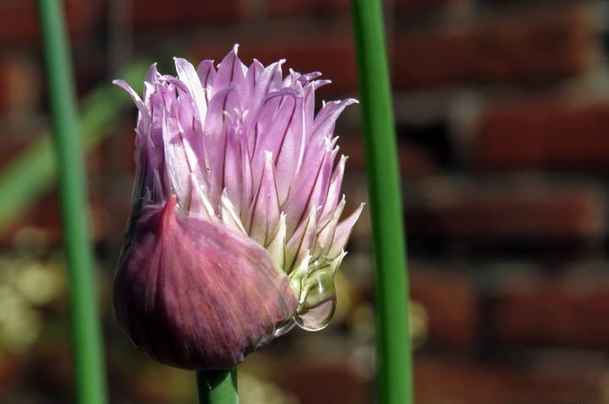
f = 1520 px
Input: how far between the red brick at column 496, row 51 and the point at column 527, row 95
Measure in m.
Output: About 0.052 m, straight-line.
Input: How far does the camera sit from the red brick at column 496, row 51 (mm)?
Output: Around 1417 mm.
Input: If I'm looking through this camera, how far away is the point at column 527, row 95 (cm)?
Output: I'd estimate 140.3 cm.
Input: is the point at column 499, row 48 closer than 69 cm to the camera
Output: Nope.
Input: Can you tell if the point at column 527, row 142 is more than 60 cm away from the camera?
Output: Yep.
